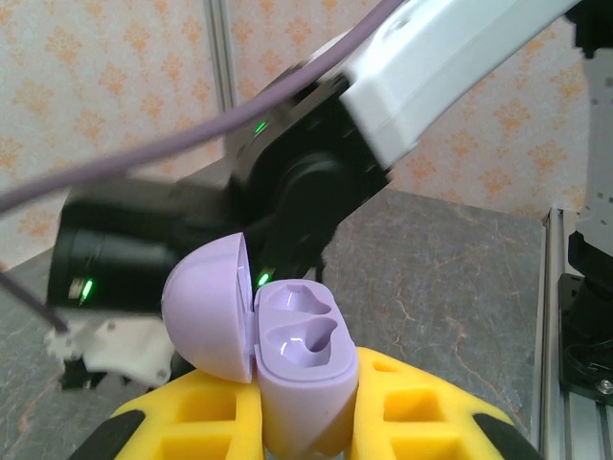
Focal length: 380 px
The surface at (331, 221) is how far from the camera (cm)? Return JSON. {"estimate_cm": 17.3}
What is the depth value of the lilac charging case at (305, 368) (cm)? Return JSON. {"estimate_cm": 6.7}
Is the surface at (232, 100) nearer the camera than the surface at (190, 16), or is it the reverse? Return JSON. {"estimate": "surface at (190, 16)"}
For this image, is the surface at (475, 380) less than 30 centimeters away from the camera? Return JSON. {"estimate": false}
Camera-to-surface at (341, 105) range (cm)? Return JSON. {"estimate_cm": 16.2}
